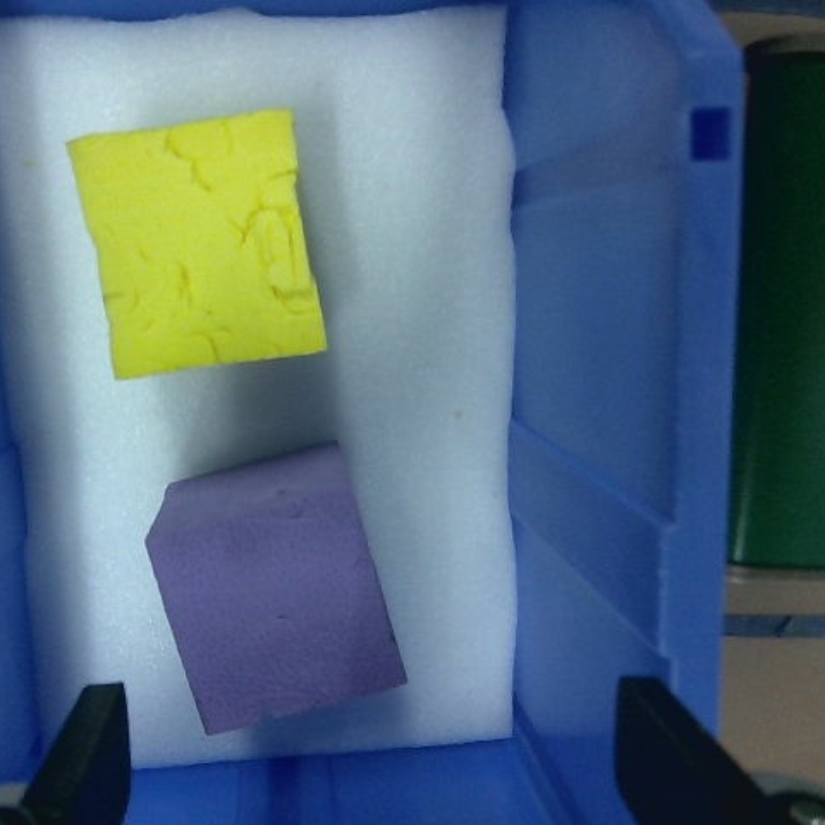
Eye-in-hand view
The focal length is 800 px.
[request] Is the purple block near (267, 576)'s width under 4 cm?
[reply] Nope.
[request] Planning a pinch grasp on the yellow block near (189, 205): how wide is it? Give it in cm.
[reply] 5.1
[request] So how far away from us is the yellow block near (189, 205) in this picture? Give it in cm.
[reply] 19.9
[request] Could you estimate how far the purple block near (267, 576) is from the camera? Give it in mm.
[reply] 219
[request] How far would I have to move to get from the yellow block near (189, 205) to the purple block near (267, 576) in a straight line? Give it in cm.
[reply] 10.1
